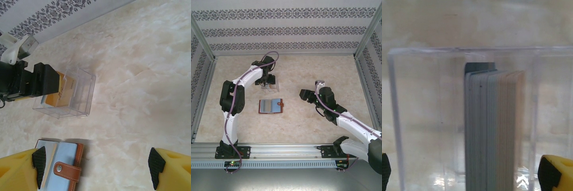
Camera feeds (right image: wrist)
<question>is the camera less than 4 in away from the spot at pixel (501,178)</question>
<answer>Yes</answer>
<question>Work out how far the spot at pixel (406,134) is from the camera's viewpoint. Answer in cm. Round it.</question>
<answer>About 15 cm</answer>
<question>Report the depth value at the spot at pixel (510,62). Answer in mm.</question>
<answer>About 140 mm</answer>
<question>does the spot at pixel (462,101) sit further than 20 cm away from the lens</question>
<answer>No</answer>
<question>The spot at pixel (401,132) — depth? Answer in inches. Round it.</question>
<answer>About 6 in</answer>
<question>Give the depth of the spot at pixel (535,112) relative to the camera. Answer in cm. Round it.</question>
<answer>About 15 cm</answer>
